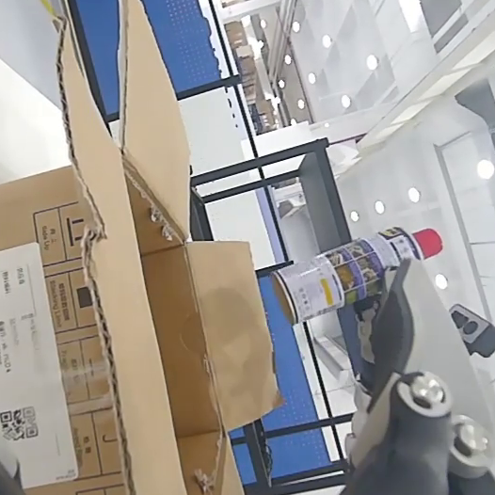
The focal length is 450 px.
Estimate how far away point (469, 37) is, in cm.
417.0
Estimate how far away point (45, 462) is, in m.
0.21
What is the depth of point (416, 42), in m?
5.02
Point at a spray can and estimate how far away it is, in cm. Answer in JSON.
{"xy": [343, 277], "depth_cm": 49.4}
